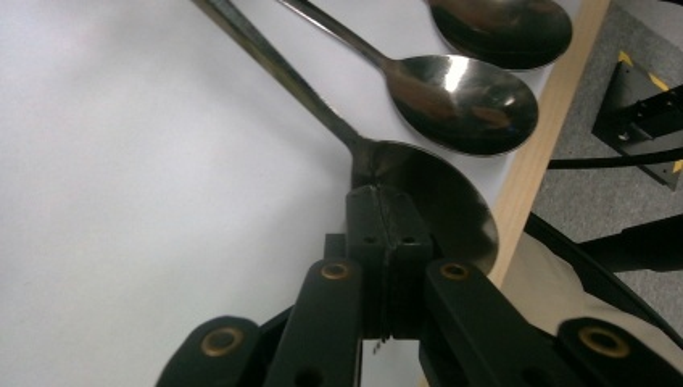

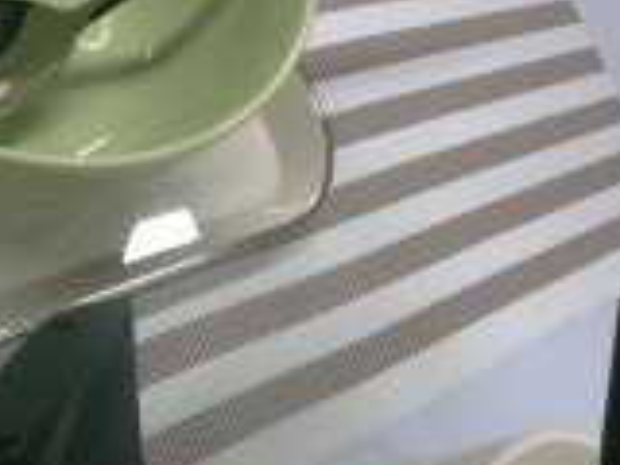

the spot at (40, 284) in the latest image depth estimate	20.0 cm.
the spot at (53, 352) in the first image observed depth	8.8 cm.
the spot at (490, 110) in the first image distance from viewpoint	11.6 cm.
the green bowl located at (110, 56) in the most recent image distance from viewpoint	21.9 cm.
